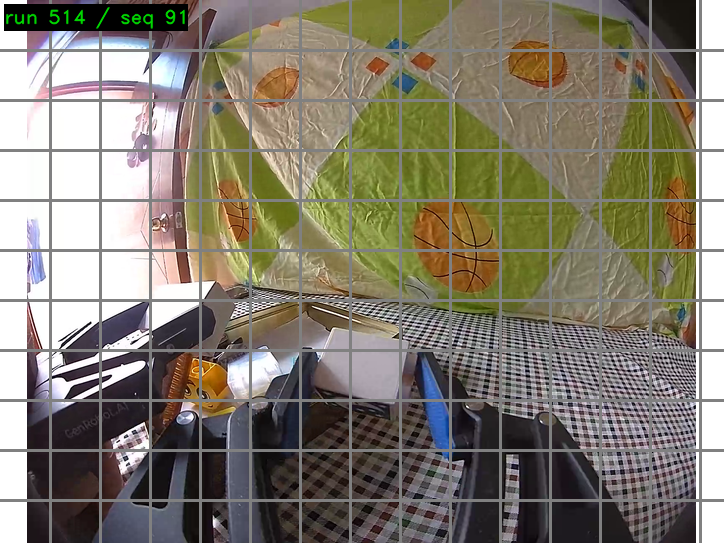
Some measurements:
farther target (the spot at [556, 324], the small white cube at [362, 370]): the spot at [556, 324]
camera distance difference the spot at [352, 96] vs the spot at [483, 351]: 0.063 m
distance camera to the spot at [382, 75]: 0.359 m
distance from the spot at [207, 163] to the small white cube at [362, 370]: 0.752 m
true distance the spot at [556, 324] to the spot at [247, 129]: 0.794 m
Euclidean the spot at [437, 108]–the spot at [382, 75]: 0.129 m
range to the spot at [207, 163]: 0.568 m
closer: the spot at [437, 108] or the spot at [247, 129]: the spot at [437, 108]
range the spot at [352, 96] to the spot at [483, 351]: 0.498 m
